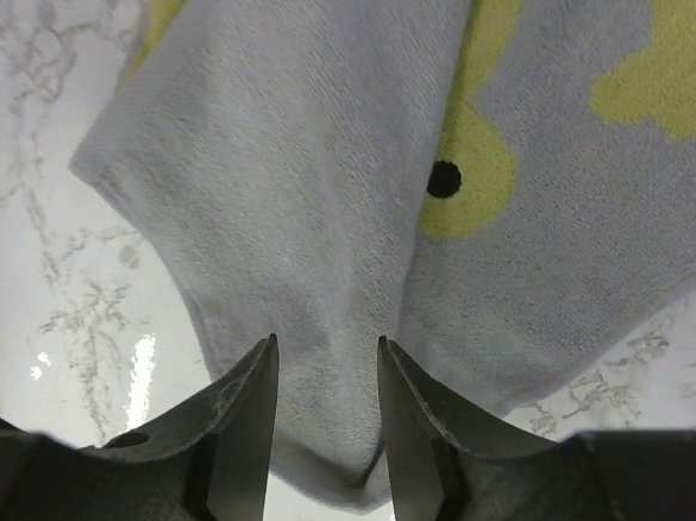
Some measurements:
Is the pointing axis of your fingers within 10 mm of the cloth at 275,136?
No.
